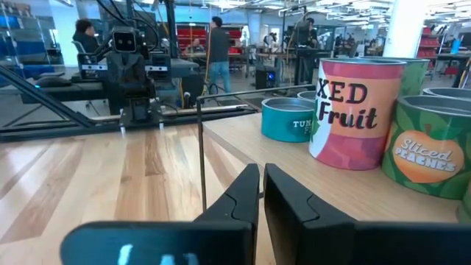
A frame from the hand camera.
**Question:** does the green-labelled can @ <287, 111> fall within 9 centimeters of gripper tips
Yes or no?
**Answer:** No.

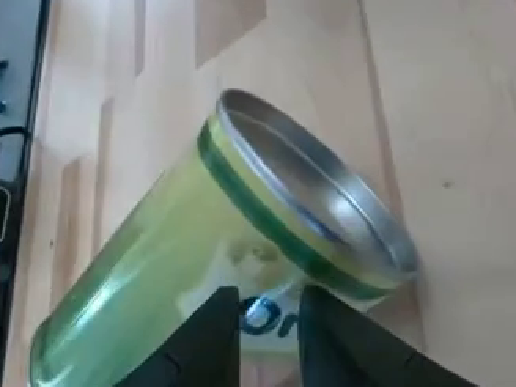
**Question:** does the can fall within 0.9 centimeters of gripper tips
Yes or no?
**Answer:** No.

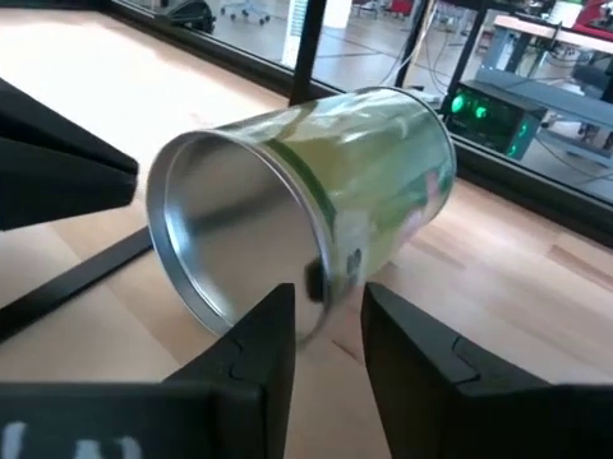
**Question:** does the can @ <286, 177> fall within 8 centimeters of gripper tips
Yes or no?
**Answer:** Yes.

